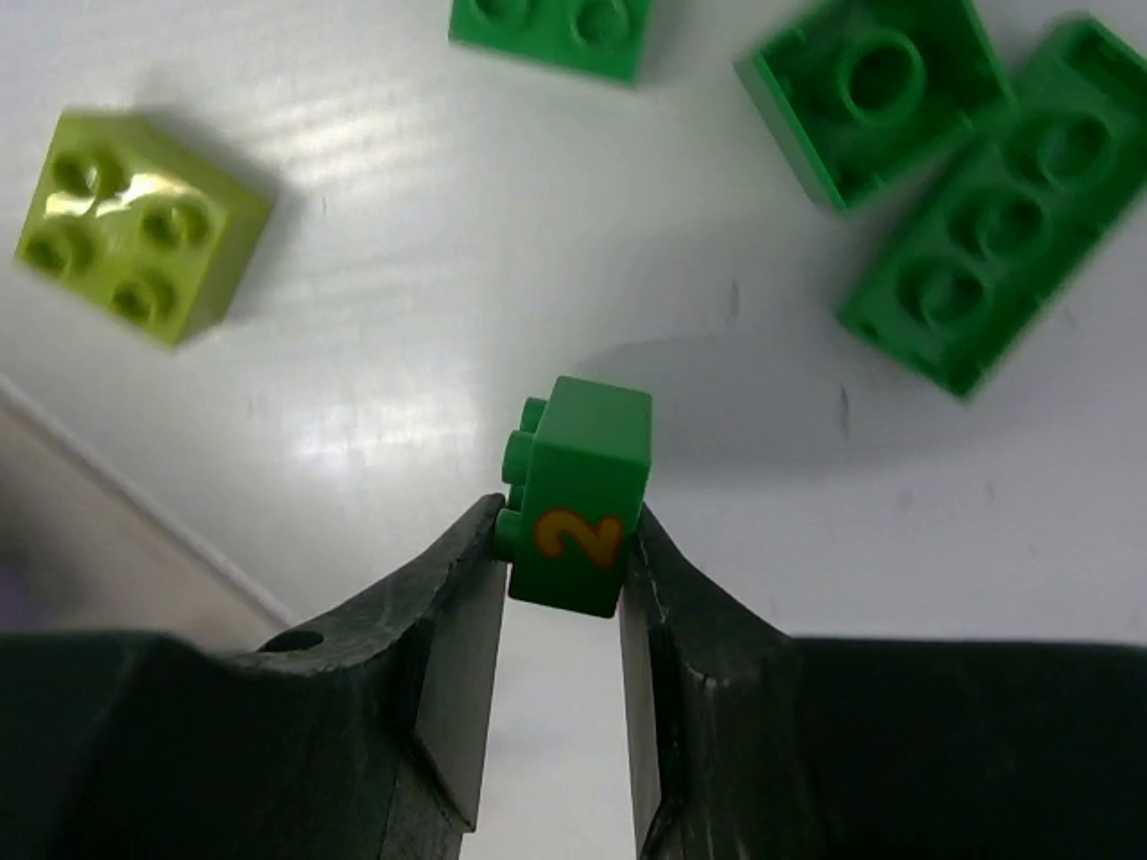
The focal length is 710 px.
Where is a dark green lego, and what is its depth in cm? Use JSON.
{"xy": [576, 464], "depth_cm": 11.9}
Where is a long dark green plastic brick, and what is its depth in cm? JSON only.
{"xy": [595, 36], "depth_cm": 11.3}
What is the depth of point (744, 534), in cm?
17.4
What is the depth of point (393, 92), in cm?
13.4
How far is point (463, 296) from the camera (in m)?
0.150
